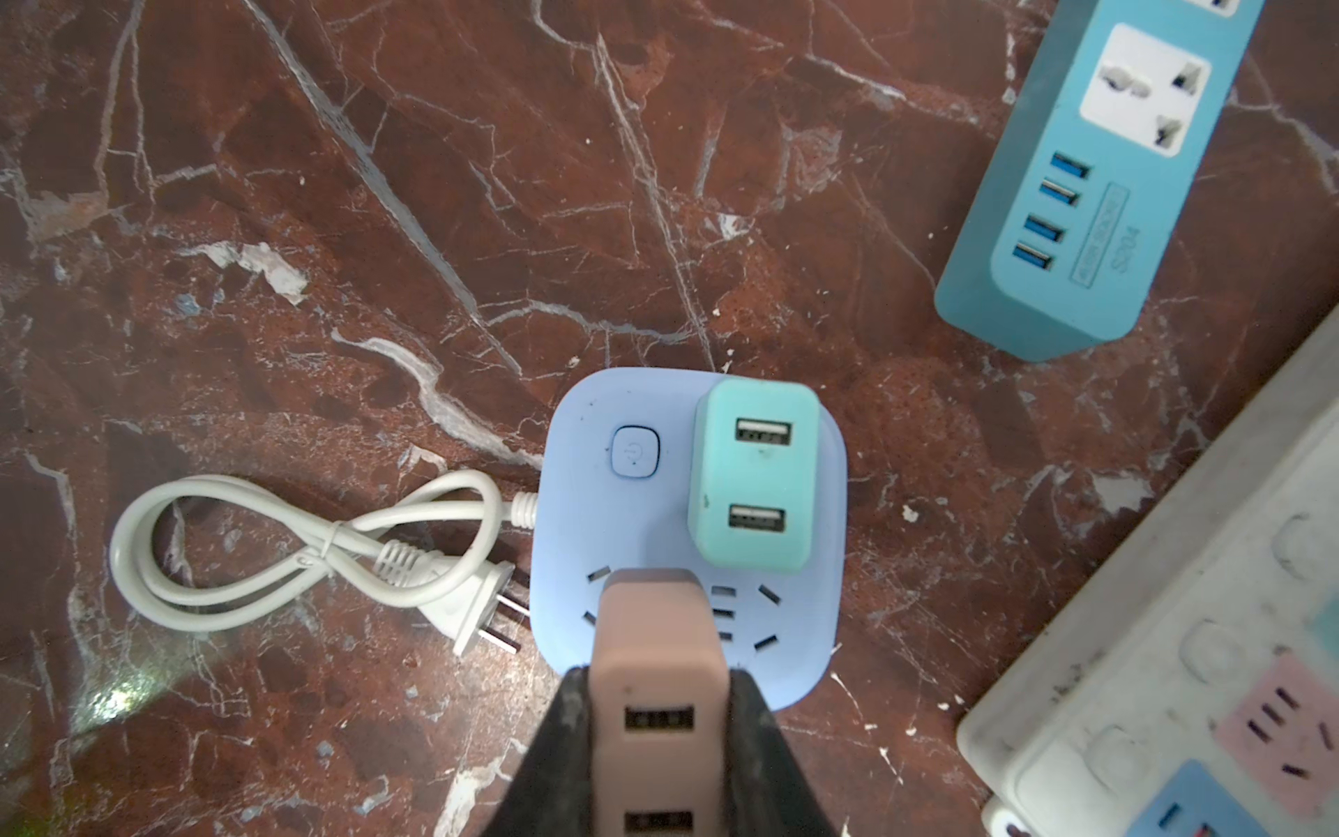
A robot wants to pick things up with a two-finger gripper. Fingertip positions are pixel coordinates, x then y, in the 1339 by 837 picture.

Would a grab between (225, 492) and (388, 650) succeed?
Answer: No

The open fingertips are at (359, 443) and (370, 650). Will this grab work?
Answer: Yes

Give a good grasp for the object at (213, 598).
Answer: [[335, 617], [338, 472]]

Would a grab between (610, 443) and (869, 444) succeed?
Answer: Yes

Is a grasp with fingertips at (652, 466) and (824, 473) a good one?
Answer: Yes

